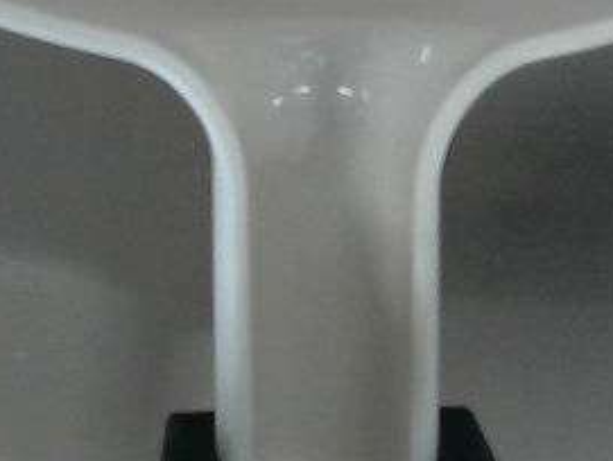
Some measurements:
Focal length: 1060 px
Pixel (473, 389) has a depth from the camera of 228 mm.
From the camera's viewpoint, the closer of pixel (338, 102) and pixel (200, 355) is pixel (338, 102).
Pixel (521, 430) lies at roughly 231 mm from the camera.
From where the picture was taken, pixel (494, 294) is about 222 mm away.
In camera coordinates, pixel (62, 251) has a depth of 212 mm.
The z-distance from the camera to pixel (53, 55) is 201 mm.
